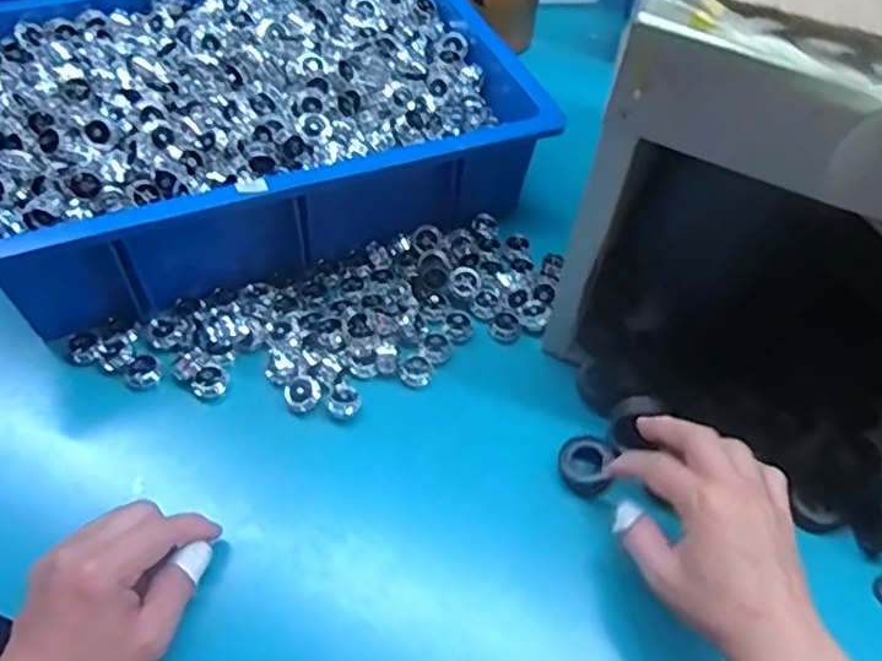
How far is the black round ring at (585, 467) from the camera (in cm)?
48.7
